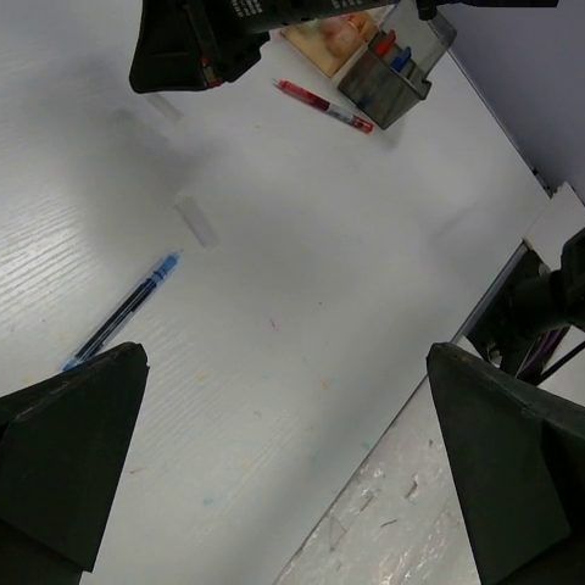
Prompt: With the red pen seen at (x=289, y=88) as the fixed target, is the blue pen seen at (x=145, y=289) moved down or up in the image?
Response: Up

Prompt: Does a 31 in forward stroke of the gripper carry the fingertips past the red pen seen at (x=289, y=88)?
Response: Yes

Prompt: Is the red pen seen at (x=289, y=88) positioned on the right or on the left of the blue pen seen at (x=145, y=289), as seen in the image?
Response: Right

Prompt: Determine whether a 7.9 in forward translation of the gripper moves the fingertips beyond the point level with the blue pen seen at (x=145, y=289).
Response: Yes

